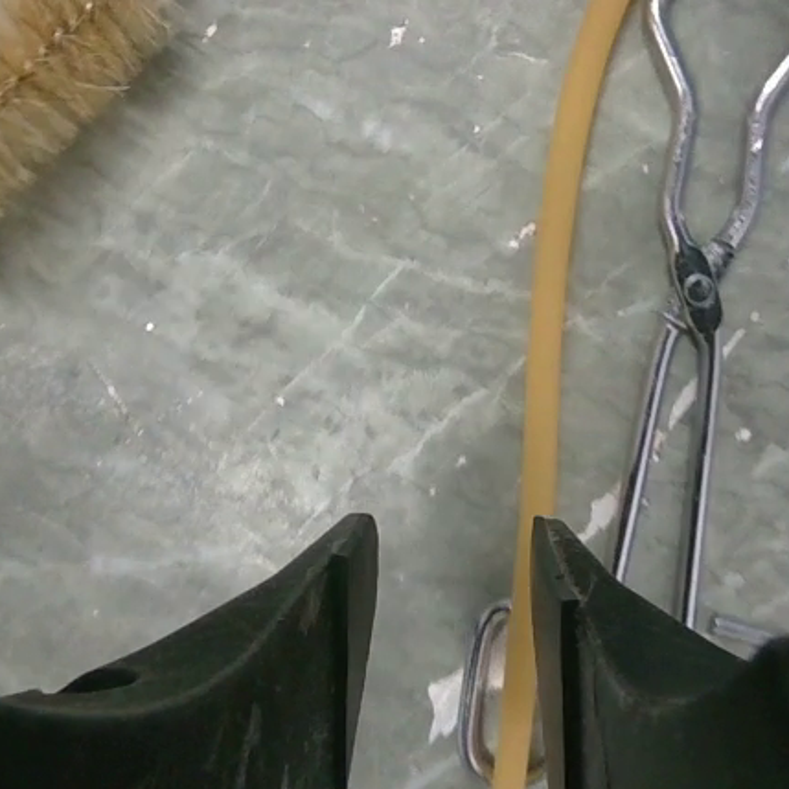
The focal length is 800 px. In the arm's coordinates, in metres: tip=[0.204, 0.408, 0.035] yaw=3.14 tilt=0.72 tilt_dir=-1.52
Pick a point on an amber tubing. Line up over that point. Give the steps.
Amber tubing: at (536, 469)
Going straight down, the gripper lands at: (463, 504)
Gap right in the picture ≈ 0.016 m
Gap up in the picture ≈ 0.008 m
Picture right, in the arm's axes = (cos(yaw), sin(yaw)) = (cos(3.14), sin(3.14)) = (-1.000, 0.002)
Picture up, in the arm's axes = (-sin(yaw), cos(yaw)) = (-0.002, -1.000)
Move = gap right * picture right + gap up * picture up = 0.016 * (-1.000, 0.002) + 0.008 * (-0.002, -1.000) = (-0.016, -0.008) m
New position = tip + move = (0.204, 0.408) + (-0.016, -0.008) = (0.188, 0.400) m
Distance to move = sqrt((-0.016)^2 + (-0.008)^2) = 0.018 m
Lined up before the move (within 0.02 m)? 0.018 < 0.02, so yes
